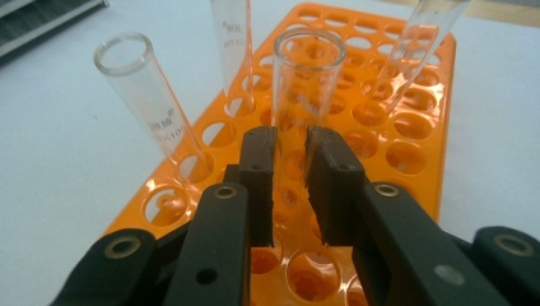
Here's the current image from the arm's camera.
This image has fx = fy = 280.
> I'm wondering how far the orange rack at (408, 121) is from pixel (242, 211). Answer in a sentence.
The 3D distance between pixel (242, 211) and the orange rack at (408, 121) comes to 0.117 m.
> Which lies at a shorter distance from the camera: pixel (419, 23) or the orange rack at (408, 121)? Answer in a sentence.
Between the orange rack at (408, 121) and pixel (419, 23), the nearer to the camera turns out to be pixel (419, 23).
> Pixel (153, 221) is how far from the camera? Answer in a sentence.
Pixel (153, 221) appears at a camera distance of 0.114 m.
